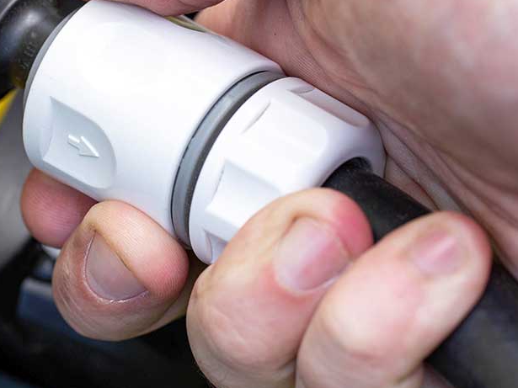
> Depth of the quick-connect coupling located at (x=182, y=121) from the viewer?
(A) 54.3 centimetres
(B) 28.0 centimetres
(B) 28.0 centimetres
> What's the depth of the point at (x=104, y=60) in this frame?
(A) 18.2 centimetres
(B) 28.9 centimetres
(B) 28.9 centimetres
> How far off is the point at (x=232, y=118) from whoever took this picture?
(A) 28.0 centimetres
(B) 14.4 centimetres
(A) 28.0 centimetres
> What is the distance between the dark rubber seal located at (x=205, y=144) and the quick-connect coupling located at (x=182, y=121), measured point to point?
0.5 centimetres
